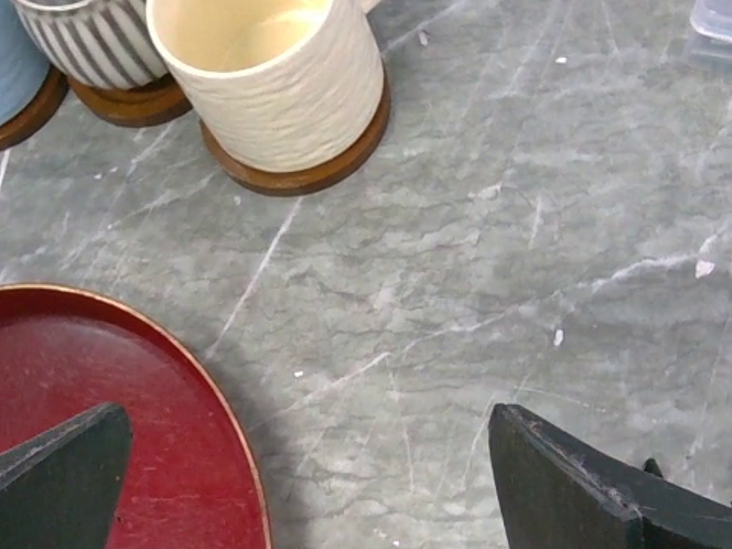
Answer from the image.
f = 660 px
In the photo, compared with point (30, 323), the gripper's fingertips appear lower.
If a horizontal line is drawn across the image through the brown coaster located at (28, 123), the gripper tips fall below it.
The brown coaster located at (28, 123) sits 0.35 m from the gripper's fingertips.
